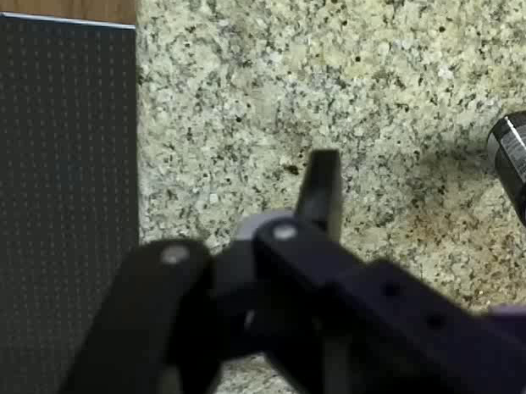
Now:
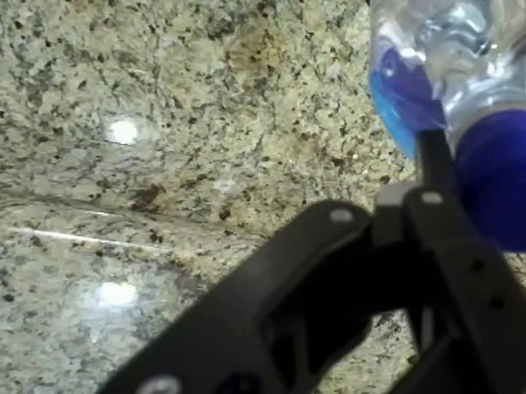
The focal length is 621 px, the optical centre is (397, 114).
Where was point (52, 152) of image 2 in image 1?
hidden
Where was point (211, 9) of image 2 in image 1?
[378, 207]
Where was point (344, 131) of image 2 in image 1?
[472, 276]
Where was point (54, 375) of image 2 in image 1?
out of view
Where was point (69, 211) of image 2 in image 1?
hidden
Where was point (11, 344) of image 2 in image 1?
out of view
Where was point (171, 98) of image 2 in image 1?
hidden
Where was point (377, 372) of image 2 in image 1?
out of view
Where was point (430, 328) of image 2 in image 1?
on the gripper
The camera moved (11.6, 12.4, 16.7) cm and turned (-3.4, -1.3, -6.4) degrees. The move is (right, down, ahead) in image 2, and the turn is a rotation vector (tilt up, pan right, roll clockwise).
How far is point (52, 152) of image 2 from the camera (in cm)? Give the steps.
Same point in image 1: hidden, so can't triangulate
Estimated depth ≈ 44.7 cm
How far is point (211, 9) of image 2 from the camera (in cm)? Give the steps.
Same point in image 1: (378, 207)
Lens distortion: small
Corrected for the turn = (378, 207) rotated by (3.4, 1.3, 6.4) degrees = (384, 168)
Parallax in x = 384 − 211 = 173 px
Pixels from centre = 384 − 397 = -13 px
Depth = (focal length × move right − pixels from centre × move ahead) ÷ parallax = (621 × 11.6 − (-13) × 16.7) ÷ 173 = (7203.6 − (-217.1)) ÷ 173 = 7420.7 ÷ 173 = 42.9 cm
